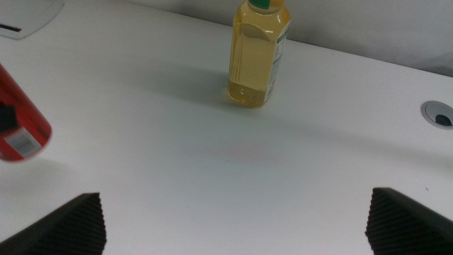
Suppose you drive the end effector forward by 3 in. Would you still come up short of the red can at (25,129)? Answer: yes
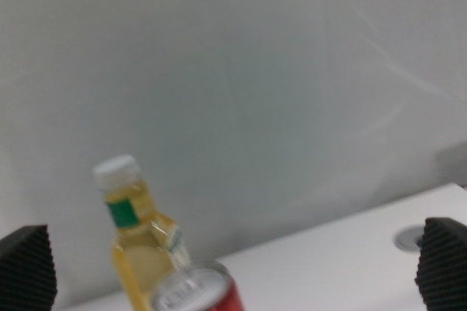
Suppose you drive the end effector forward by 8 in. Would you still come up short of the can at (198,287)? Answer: no
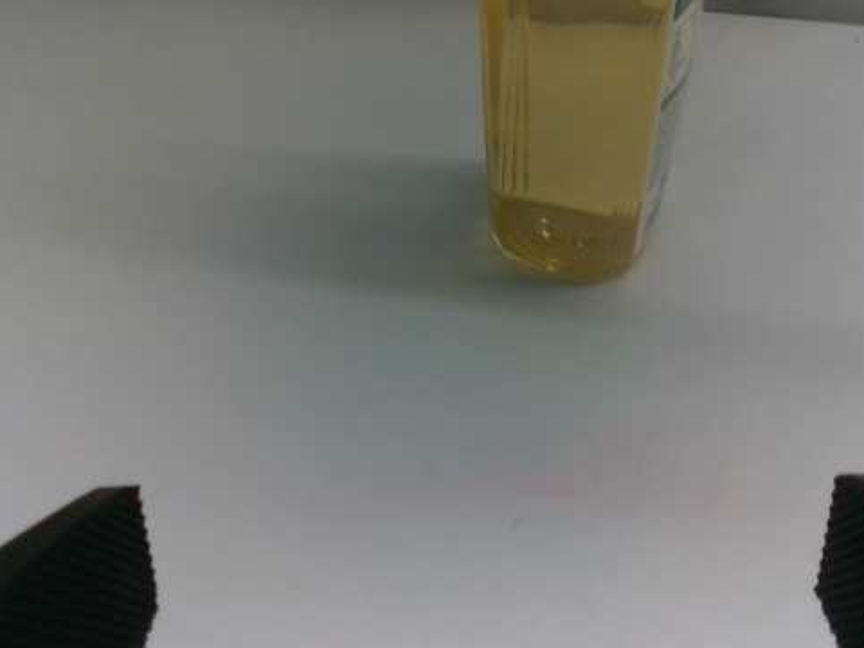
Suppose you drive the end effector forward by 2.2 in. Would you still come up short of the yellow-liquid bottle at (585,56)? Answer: yes
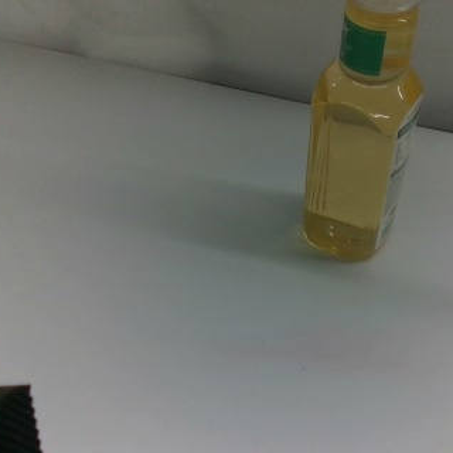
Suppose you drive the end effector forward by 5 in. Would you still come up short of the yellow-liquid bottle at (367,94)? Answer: yes
